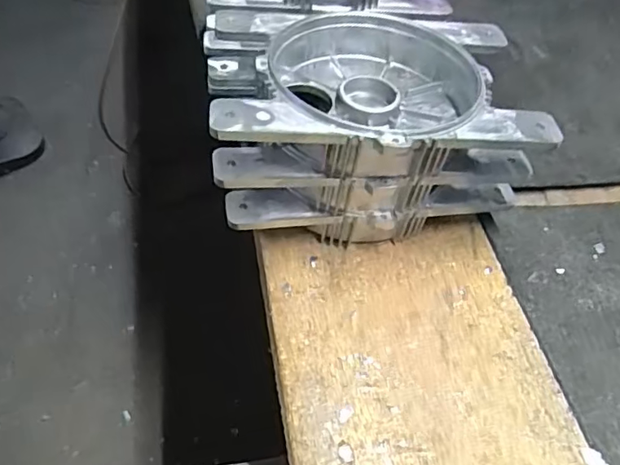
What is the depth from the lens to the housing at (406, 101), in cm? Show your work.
Edges: (209, 130), (557, 123)
Real size across the line of sight: about 30.7 cm
Size in pixels = sqrt((557 - 209)^2 + (130 - 123)^2) = 348 px
Focal length: about 540 px
Depth = focal length * real size / size in pixels = 540 * 30.7 / 348 = 47.6 cm
